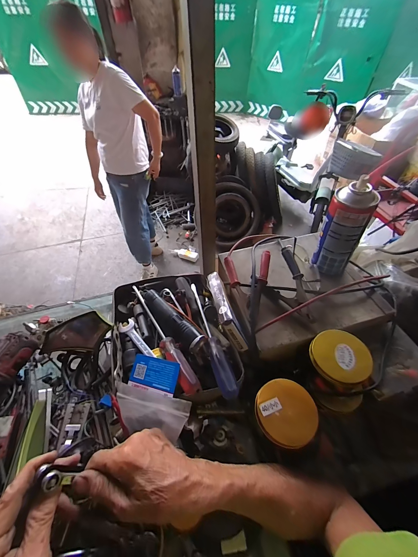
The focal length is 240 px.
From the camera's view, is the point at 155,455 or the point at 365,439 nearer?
the point at 155,455

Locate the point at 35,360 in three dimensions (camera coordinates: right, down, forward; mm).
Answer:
(-320, 151, 437)

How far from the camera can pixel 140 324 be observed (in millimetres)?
440

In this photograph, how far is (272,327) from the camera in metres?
0.40

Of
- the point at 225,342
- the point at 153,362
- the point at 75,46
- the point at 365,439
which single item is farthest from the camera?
the point at 75,46

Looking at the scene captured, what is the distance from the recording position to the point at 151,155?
148.7 cm

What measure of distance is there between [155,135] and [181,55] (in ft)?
4.82

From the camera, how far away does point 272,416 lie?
0.33 meters

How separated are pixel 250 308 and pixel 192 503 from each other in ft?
0.83

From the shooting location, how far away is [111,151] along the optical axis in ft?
4.52

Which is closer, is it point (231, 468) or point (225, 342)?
point (231, 468)

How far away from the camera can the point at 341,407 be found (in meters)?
0.37

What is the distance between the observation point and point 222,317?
0.35 metres

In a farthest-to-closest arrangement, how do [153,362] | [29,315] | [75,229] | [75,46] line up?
[75,229]
[75,46]
[29,315]
[153,362]

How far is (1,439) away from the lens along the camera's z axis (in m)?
0.35

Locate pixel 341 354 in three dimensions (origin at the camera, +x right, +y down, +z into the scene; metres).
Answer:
(0.197, 0.114, 0.353)

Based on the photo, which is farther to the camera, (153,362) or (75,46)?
(75,46)

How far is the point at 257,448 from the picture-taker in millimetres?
364

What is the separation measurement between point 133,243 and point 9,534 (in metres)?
1.62

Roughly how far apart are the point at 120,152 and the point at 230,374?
146.0 centimetres

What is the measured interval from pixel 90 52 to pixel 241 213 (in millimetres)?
1426

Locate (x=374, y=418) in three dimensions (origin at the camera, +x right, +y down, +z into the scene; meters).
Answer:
(0.316, 0.267, 0.452)

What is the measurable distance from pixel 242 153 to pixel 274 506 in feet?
8.13
